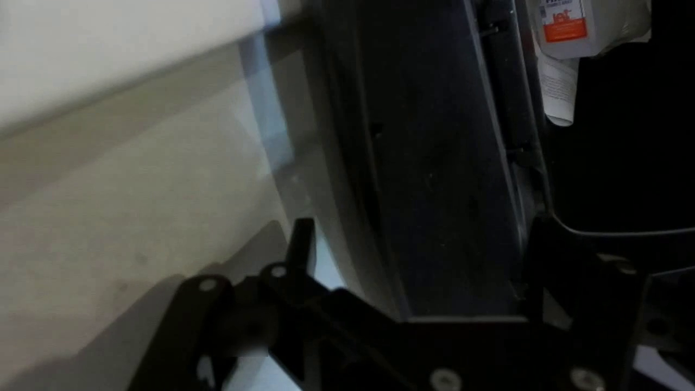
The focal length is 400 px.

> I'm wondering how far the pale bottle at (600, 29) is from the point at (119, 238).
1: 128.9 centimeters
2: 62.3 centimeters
2
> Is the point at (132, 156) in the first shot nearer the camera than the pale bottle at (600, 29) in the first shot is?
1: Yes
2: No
1
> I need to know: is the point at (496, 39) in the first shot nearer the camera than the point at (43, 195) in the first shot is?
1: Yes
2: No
2
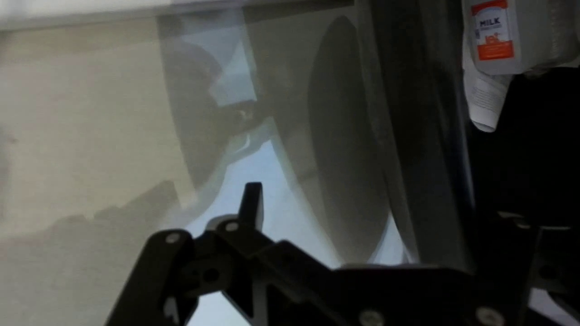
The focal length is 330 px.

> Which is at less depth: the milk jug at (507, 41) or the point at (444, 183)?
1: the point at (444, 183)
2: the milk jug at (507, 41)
1
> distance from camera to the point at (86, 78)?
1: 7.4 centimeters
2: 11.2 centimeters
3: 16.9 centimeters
3
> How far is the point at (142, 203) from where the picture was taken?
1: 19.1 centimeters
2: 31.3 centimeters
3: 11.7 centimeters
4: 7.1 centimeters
1
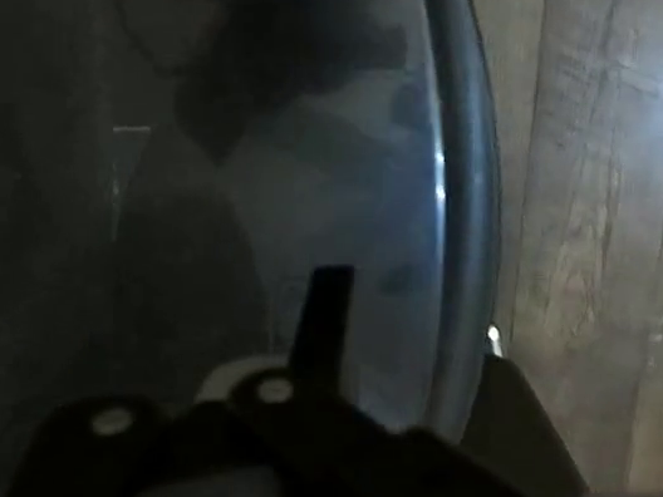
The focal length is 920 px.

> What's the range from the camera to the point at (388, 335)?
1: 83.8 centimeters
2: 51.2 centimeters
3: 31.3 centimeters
3
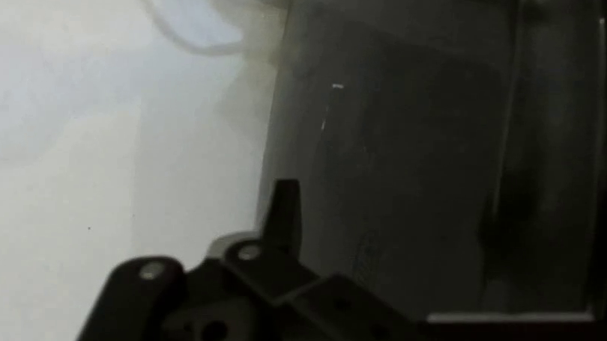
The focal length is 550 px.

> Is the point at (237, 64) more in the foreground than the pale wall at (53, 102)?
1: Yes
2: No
2
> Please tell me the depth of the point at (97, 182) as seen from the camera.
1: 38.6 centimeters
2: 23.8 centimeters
1
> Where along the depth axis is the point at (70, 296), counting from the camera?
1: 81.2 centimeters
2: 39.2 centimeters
2
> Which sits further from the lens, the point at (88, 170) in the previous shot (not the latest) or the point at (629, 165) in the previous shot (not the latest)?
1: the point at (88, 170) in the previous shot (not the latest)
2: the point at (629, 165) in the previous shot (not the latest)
2
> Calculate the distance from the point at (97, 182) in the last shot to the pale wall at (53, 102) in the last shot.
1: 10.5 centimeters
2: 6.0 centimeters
2
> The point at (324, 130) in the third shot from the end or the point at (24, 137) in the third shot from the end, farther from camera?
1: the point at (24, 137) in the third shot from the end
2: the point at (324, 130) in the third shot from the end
2
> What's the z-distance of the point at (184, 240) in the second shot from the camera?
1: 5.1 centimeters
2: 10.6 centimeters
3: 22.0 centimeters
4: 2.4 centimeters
2
